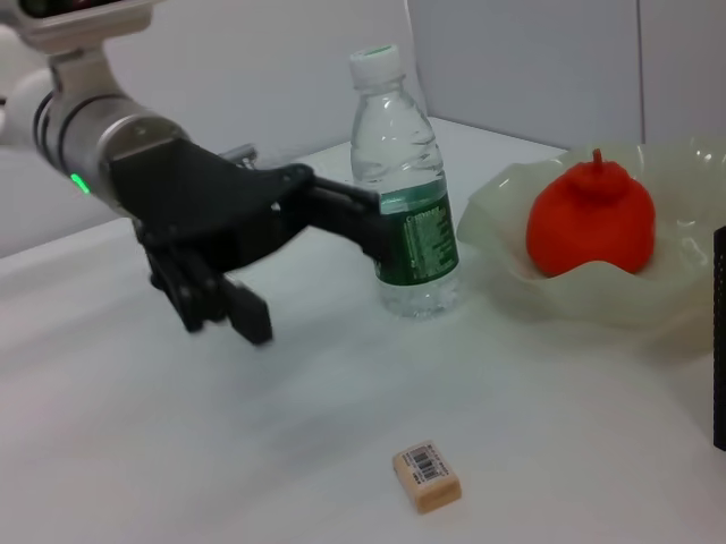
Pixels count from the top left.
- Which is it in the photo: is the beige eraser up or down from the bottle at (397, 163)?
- down
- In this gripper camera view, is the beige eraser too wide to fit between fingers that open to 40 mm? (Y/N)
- N
